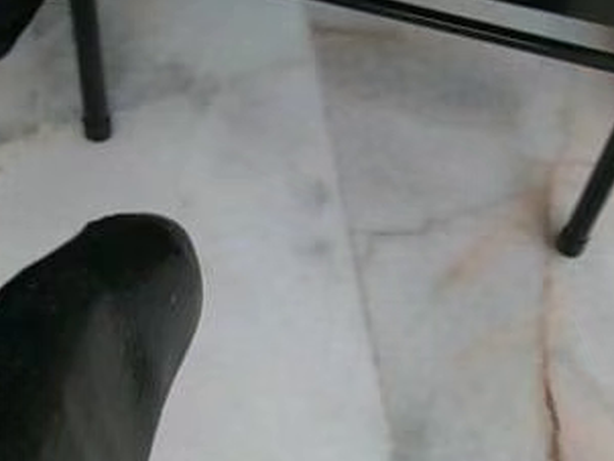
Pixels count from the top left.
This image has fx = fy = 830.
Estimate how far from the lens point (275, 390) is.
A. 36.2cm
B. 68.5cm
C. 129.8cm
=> B. 68.5cm
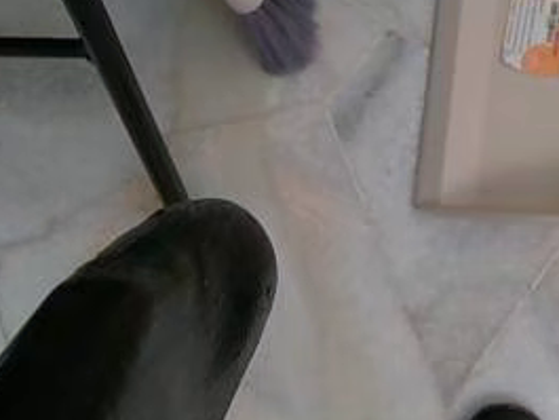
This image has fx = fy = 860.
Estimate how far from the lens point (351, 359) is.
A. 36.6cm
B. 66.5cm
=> B. 66.5cm
